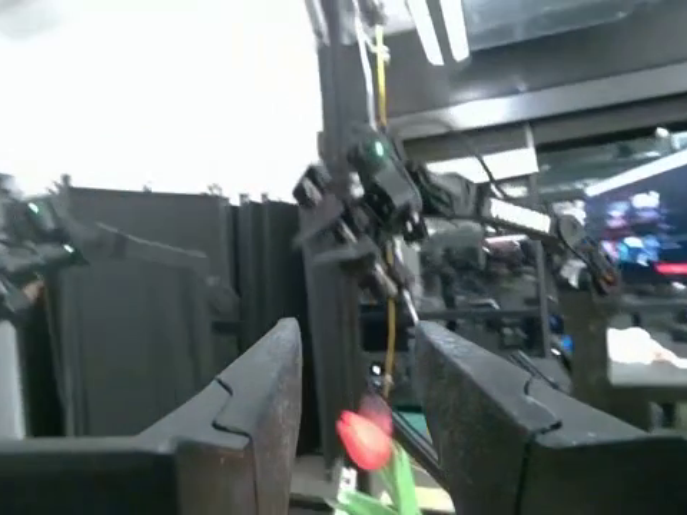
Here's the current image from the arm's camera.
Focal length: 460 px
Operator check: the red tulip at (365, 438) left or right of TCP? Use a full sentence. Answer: To reach the red tulip at (365, 438), the hand has to go right.
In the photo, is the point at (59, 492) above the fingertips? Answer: No.
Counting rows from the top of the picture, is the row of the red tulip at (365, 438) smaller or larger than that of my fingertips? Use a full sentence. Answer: The row number is larger for the red tulip at (365, 438).
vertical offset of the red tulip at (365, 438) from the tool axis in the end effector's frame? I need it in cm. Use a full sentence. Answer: Measured in the wrist cam image, the red tulip at (365, 438)'s vertical distance from the end effector's aim line is 19.9 cm down.
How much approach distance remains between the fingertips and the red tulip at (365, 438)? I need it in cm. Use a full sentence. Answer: The forward offset of the red tulip at (365, 438) from the gripper's fingertips along the gripper's pointing direction is 18.5 cm.
